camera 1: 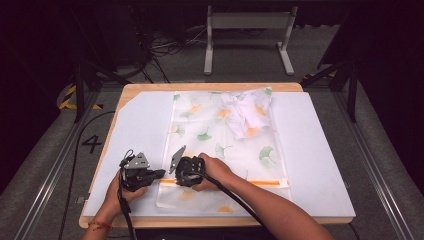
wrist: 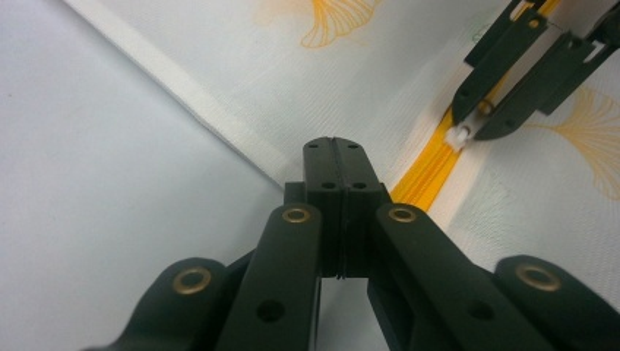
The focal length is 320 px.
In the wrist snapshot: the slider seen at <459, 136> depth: 11.9 centimetres
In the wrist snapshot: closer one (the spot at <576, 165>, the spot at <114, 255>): the spot at <114, 255>
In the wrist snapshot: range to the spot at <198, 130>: 12.0 centimetres
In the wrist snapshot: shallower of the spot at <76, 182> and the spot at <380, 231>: the spot at <380, 231>
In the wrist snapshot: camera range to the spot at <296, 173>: 11.3 centimetres
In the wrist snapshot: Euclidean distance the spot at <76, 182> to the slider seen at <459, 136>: 13.7 centimetres
